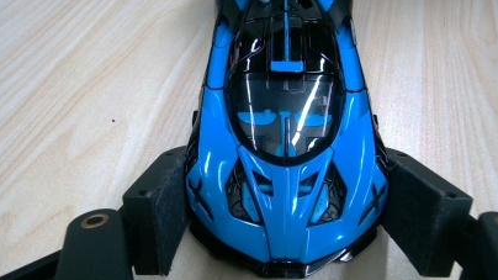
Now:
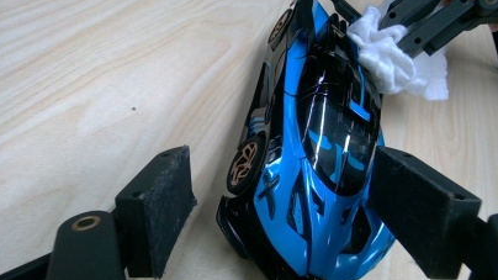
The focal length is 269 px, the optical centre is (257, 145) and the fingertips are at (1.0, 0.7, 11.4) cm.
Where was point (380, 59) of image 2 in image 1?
out of view
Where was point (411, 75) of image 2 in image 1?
out of view
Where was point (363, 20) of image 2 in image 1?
out of view
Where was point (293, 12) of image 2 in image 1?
out of view
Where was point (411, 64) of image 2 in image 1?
out of view
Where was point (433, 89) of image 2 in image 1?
out of view
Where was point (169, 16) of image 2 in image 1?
[135, 19]
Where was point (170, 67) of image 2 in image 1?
[142, 69]
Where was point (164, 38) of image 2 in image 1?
[133, 43]
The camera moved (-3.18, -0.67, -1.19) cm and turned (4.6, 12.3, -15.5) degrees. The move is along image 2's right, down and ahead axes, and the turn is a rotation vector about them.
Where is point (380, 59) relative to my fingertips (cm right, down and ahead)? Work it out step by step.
Match in image 1: out of view, so can't triangulate
Estimated depth ≈ 12.1 cm
Right of the camera = (x - centre x) · depth / focal length = (380 - 257) · 12.1 / 269 = 5.5 cm
Down from the camera = (y - centre y) · depth / focal length = (59 - 145) · 12.1 / 269 = -3.9 cm
From the fingertips = (right, down, depth) - fingertips = (5.5, -3.9, 12.1) - (1.0, 0.7, 11.4) = (4.5, -4.6, 0.7) cm
Between the fingers? no
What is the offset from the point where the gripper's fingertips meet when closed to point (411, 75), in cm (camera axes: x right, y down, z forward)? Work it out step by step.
Match in image 1: out of view, so can't triangulate
Estimated depth ≈ 12.7 cm
Right of the camera = (x - centre x) · depth / focal length = (411 - 257) · 12.7 / 269 = 7.3 cm
Down from the camera = (y - centre y) · depth / focal length = (75 - 145) · 12.7 / 269 = -3.3 cm
From the fingertips = (right, down, depth) - fingertips = (7.3, -3.3, 12.7) - (1.0, 0.7, 11.4) = (6.3, -4.0, 1.3) cm
Between the fingers? no
